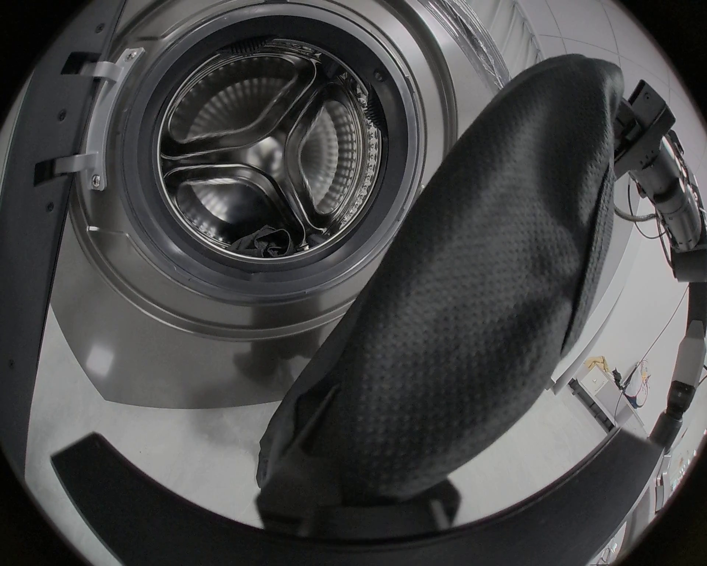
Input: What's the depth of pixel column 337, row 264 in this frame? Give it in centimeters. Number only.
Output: 25.6
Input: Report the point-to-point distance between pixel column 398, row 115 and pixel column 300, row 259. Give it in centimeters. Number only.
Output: 23.8
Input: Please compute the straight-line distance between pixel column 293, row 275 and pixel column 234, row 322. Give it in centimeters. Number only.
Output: 10.0
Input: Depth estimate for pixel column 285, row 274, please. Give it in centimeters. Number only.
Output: 25.4
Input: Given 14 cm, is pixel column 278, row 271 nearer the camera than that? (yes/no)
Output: no
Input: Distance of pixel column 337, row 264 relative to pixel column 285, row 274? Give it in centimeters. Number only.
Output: 7.2
